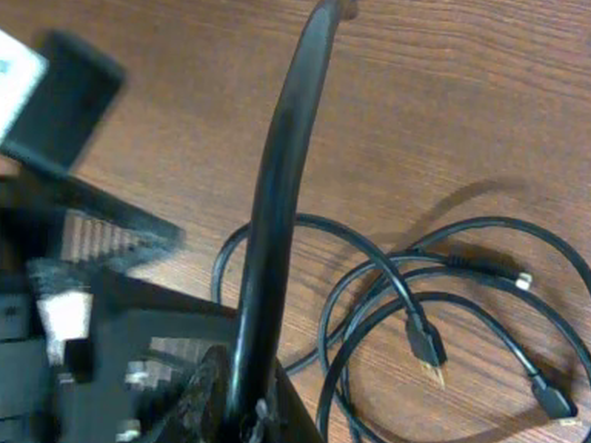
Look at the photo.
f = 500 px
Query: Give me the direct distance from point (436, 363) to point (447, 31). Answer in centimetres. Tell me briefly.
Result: From point (436, 363) to point (447, 31) it is 20.8 cm.
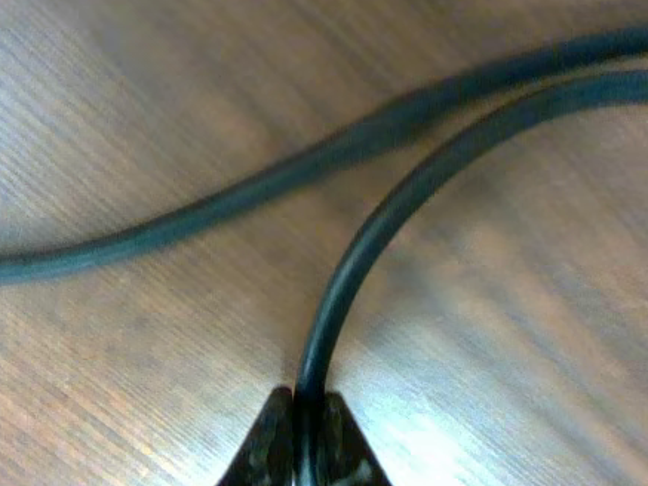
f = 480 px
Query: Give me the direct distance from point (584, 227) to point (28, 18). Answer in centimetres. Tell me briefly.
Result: From point (584, 227) to point (28, 18) it is 11.4 cm.
